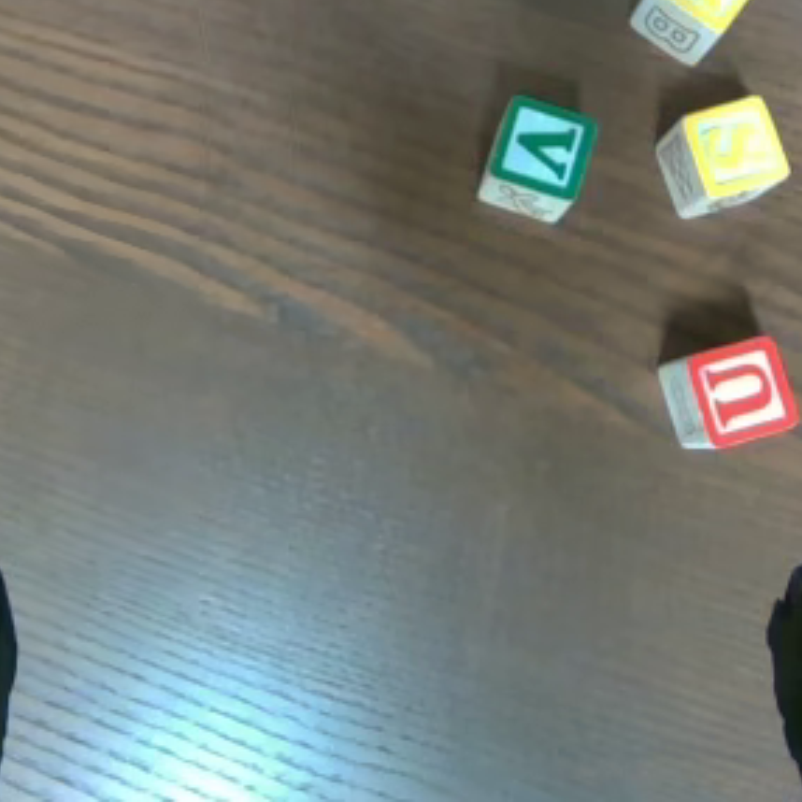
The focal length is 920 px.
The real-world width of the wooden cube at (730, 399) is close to 3.7 centimeters.
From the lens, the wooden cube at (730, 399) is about 29.0 centimeters away.
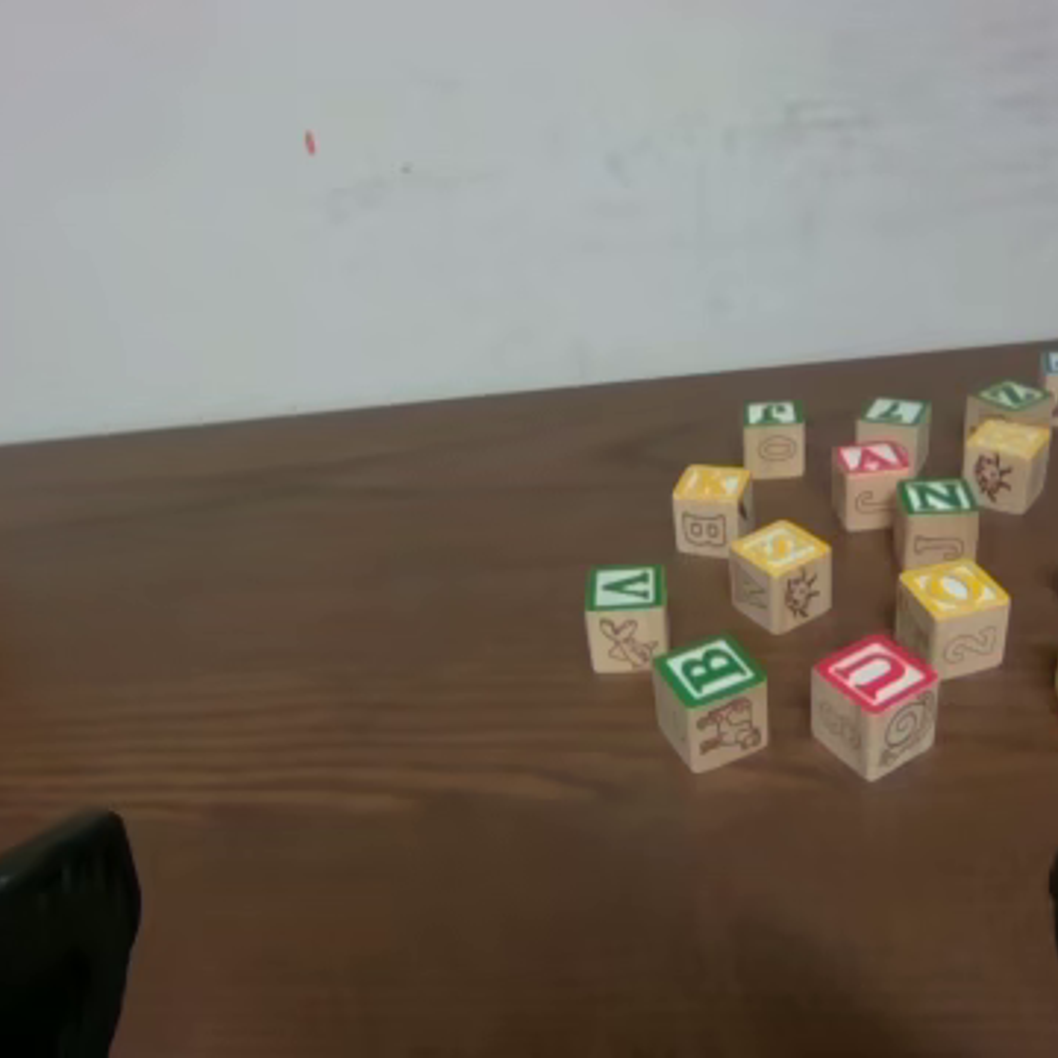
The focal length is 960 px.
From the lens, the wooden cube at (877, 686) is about 30.6 centimeters away.
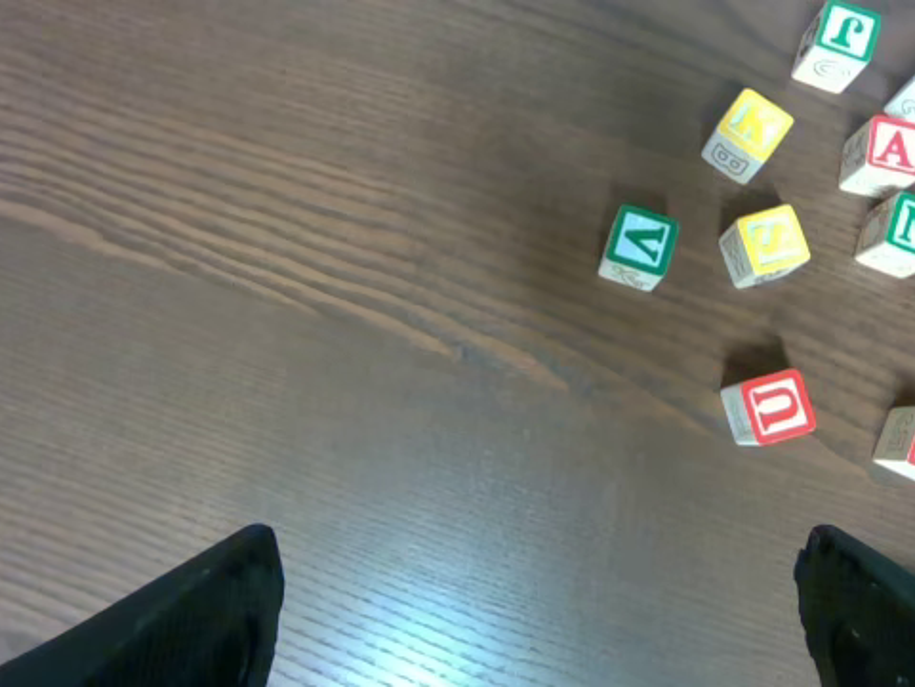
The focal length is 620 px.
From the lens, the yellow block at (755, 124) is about 31.1 centimeters away.
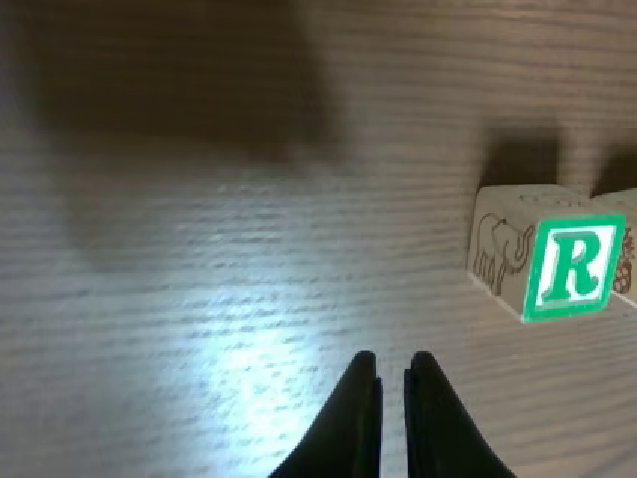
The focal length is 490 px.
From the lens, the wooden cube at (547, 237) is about 12.4 centimeters away.
